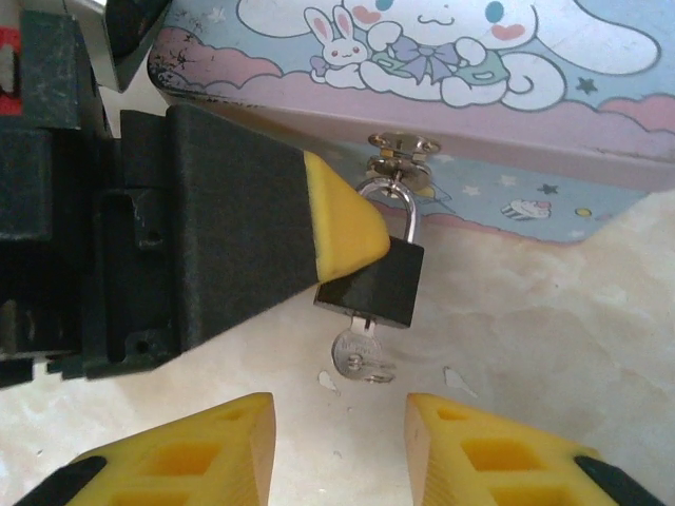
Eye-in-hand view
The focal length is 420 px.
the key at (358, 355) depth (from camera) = 13.4 centimeters
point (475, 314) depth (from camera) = 17.4 centimeters
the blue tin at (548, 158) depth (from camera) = 11.7 centimeters
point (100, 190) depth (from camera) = 9.3 centimeters
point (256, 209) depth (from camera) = 10.1 centimeters
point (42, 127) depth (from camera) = 6.9 centimeters
